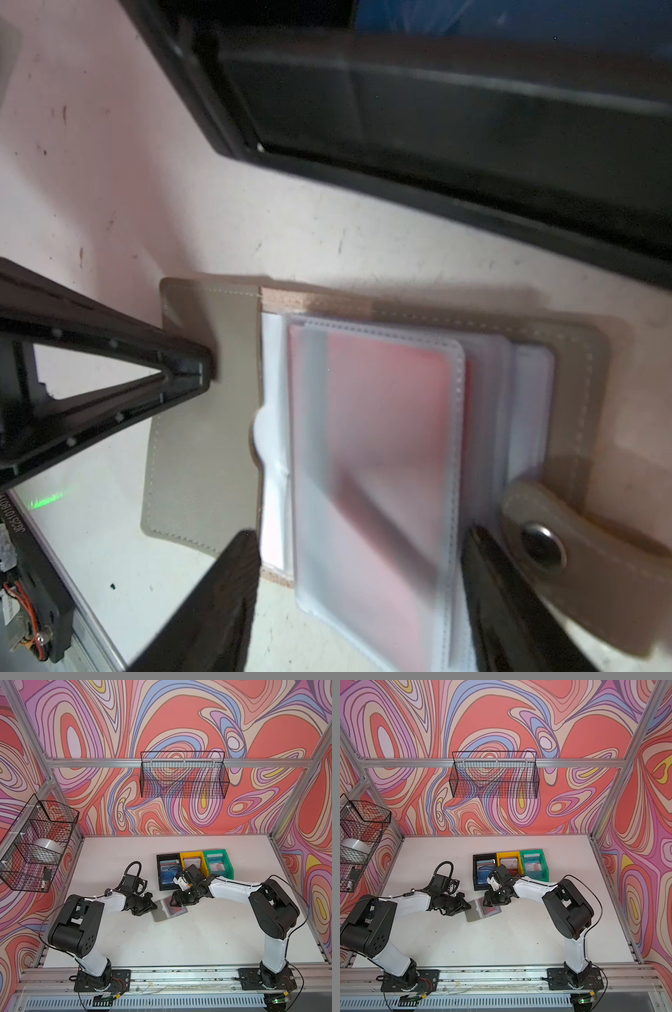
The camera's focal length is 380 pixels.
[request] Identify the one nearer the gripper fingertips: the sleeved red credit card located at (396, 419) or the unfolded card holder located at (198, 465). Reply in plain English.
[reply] If you compare the sleeved red credit card located at (396, 419) and the unfolded card holder located at (198, 465), the one nearest the gripper jaws is the sleeved red credit card.
